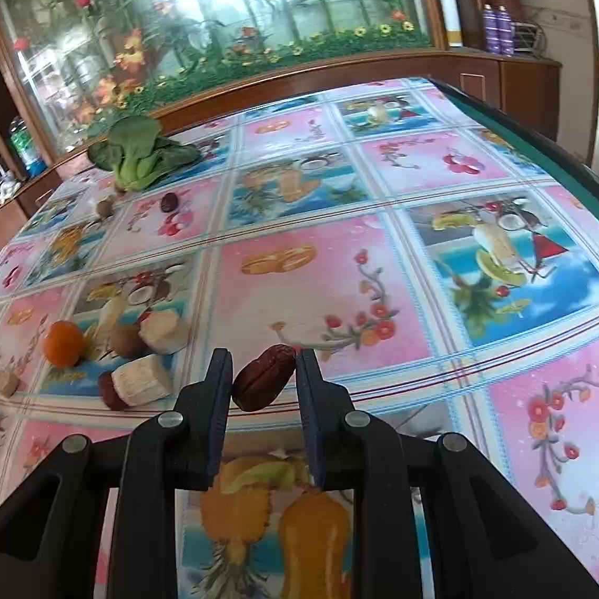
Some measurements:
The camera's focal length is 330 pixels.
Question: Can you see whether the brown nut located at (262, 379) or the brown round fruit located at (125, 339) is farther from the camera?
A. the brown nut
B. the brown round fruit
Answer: B.

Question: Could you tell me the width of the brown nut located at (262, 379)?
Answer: 16 mm

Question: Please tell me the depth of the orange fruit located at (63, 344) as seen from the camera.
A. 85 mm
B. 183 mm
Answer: B.

